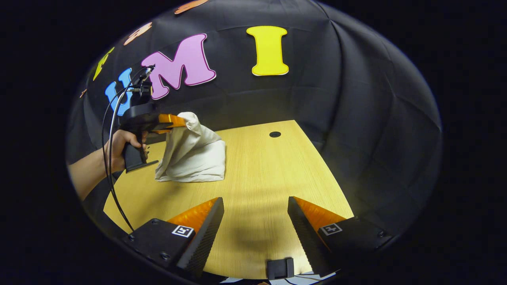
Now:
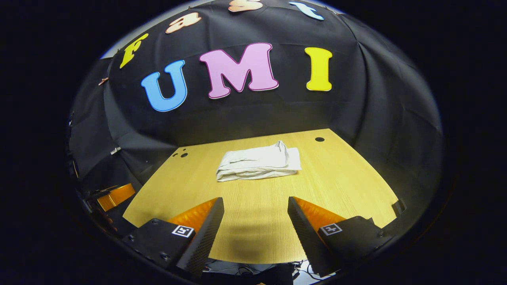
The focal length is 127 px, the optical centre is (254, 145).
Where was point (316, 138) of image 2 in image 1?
[271, 133]
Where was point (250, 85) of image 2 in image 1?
[186, 81]
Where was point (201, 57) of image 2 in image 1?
[142, 63]
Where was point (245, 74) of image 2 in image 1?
[180, 70]
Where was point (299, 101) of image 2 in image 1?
[246, 90]
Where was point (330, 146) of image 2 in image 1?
[285, 142]
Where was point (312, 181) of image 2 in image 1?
[236, 193]
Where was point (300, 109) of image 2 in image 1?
[248, 100]
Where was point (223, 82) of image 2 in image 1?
[161, 82]
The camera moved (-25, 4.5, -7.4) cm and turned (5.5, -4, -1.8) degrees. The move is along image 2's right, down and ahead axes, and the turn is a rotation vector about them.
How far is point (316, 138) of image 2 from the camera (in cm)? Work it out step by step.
In image 1: (271, 133)
Lens distortion: too large to triangulate
Depth by eye ~ 68.3 cm
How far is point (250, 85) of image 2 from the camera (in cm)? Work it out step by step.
In image 1: (186, 81)
Lens distortion: too large to triangulate
Depth by eye ~ 57.9 cm
